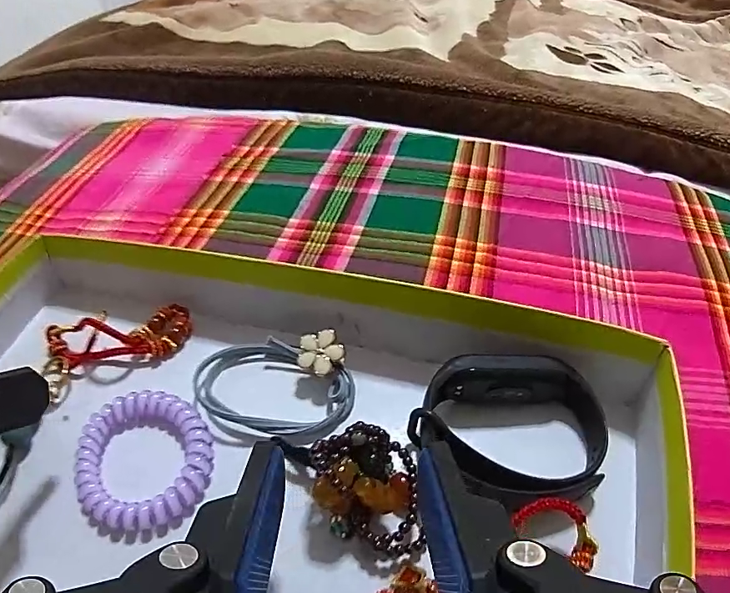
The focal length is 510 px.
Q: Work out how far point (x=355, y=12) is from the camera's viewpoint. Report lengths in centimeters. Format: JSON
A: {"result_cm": 81.4}
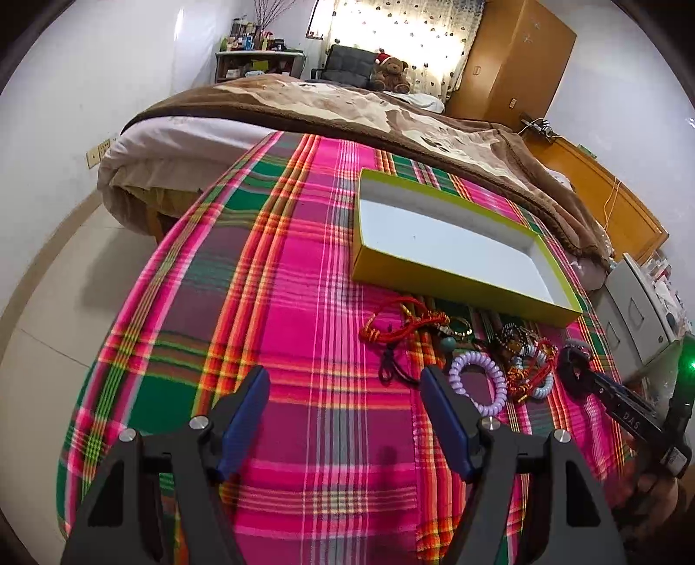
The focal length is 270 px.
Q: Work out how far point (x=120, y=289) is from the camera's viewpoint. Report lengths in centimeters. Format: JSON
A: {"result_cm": 69.5}
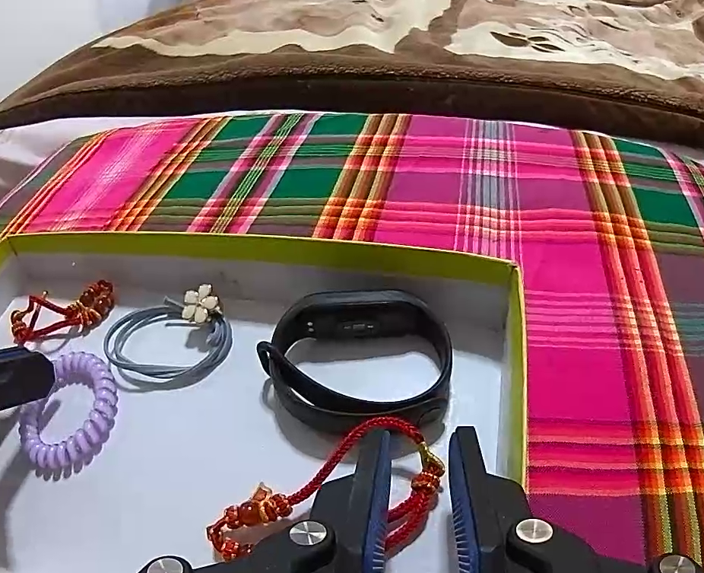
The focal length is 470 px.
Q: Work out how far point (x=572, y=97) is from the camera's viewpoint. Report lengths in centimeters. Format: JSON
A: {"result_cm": 37.8}
